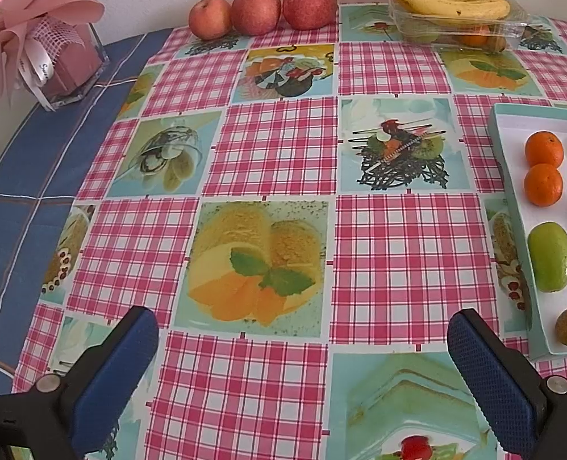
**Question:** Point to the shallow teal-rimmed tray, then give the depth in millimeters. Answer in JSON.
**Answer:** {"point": [504, 159], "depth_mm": 223}

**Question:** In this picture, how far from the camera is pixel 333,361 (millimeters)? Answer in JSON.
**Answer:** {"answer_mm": 207}

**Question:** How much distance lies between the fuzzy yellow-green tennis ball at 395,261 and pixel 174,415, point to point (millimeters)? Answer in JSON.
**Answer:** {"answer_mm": null}

